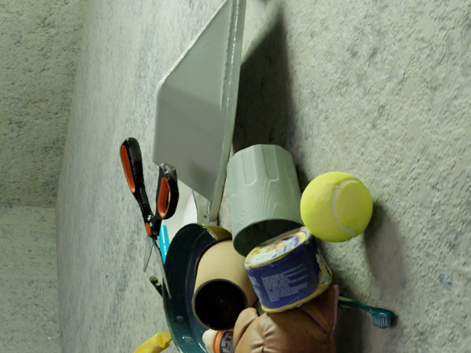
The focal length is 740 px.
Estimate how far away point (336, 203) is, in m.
0.641
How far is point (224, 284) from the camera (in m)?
0.806
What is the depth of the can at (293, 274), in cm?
71.5
